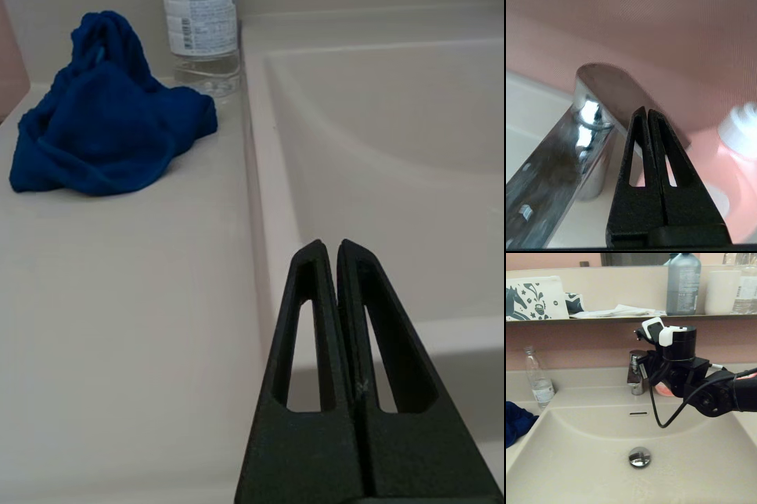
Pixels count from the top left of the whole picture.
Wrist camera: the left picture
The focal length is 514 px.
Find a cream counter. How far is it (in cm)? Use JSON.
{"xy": [21, 329], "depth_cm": 25.6}
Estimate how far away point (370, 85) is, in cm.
43.7
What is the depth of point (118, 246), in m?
0.30
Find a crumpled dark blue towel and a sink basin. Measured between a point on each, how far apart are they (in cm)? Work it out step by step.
Crumpled dark blue towel: at (103, 117), depth ~ 34.6 cm
Sink basin: at (490, 148), depth ~ 46.8 cm
Offset in the image plane ~ 31.0 cm
Depth offset = 46.8 - 34.6 = 12.2 cm
Straight-line distance = sqrt(offset in the image plane**2 + depth offset**2) = sqrt(31.0**2 + 12.2**2) = 33.3 cm
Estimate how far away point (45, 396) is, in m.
0.23
